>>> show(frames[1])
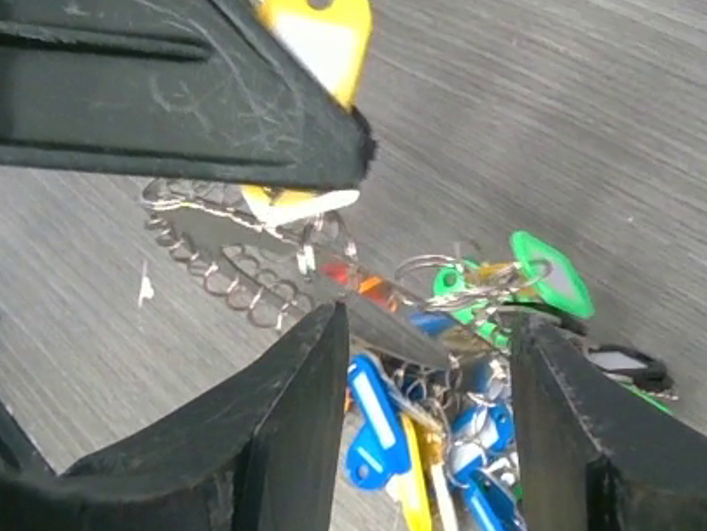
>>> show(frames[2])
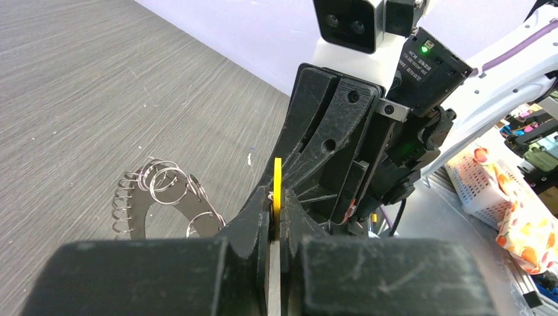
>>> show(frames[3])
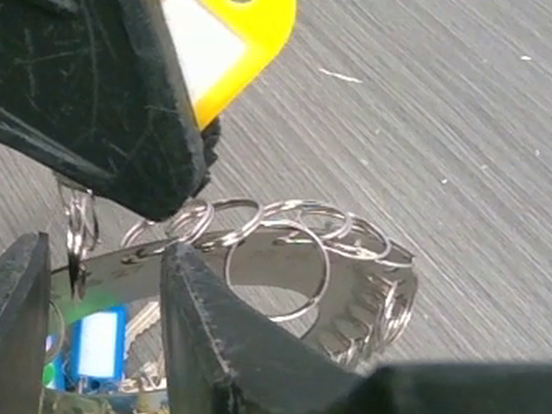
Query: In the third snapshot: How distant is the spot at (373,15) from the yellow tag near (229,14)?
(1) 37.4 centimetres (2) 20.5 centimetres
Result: (1)
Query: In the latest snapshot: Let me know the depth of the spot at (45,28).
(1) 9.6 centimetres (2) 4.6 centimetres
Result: (1)
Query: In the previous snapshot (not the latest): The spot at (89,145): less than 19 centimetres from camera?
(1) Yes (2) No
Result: (2)
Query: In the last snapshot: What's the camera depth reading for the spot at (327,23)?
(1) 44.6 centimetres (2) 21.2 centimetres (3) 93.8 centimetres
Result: (1)
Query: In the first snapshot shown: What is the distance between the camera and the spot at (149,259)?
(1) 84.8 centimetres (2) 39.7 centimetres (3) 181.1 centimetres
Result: (2)
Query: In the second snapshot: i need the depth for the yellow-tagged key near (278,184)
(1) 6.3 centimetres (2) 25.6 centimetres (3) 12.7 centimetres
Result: (3)
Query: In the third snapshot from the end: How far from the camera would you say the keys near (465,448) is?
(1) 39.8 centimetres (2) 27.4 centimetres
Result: (2)
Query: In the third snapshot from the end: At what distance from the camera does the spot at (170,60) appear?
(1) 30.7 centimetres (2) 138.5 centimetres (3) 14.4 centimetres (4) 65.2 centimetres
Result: (3)
